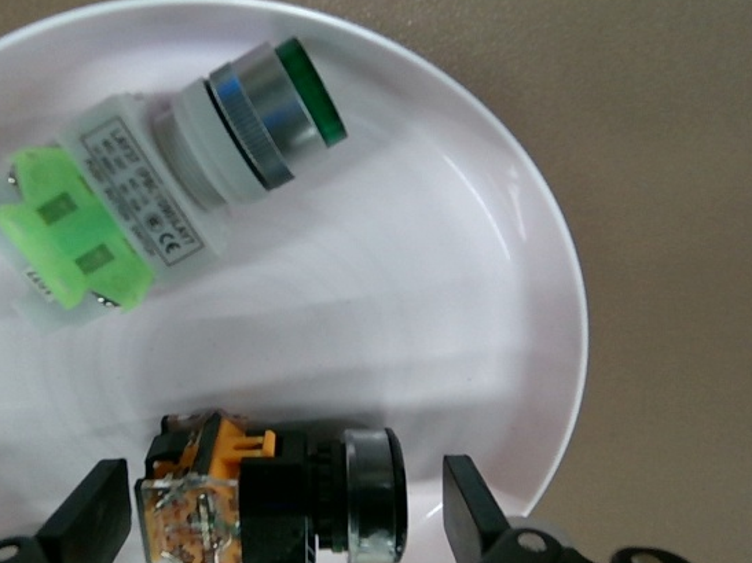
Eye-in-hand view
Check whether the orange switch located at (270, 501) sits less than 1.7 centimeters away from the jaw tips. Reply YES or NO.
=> NO
